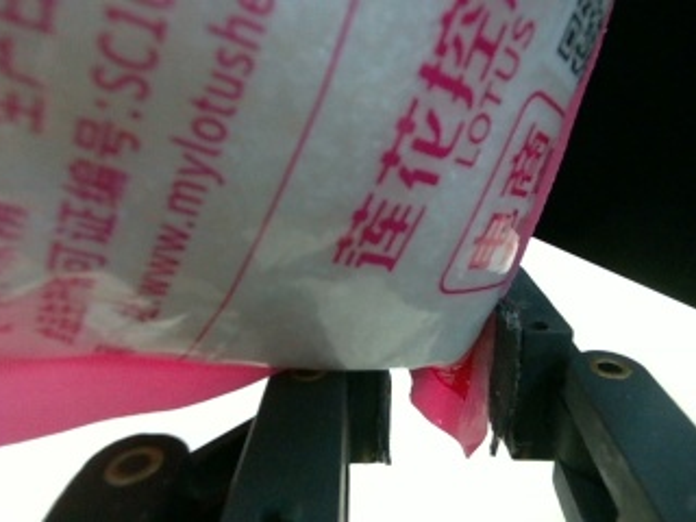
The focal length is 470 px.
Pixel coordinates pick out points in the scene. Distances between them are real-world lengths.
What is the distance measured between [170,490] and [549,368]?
0.184 feet

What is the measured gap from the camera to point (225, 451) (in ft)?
0.22

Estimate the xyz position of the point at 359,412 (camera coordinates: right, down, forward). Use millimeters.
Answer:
(2, 24, 76)

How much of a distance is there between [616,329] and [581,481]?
211 mm

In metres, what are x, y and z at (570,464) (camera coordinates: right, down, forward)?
(0.035, 0.032, 0.072)

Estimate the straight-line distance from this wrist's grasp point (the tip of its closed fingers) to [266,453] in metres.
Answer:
0.06

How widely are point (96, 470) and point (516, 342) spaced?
59 millimetres

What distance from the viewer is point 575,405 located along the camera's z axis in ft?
0.22

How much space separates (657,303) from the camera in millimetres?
272

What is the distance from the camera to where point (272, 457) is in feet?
0.19

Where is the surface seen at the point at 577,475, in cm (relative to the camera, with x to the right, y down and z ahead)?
(3.6, 3.3, 7.0)

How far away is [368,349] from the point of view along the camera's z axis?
0.225 ft

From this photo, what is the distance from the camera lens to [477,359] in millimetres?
86

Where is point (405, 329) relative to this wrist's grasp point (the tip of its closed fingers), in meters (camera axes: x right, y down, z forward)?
(-0.012, 0.003, -0.043)

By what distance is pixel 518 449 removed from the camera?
0.256 feet

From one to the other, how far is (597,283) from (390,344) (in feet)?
0.87

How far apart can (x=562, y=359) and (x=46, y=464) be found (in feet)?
0.53

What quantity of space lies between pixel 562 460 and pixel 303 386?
0.04 metres

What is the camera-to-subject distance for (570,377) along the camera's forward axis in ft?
0.23

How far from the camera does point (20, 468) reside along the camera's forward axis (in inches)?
6.15
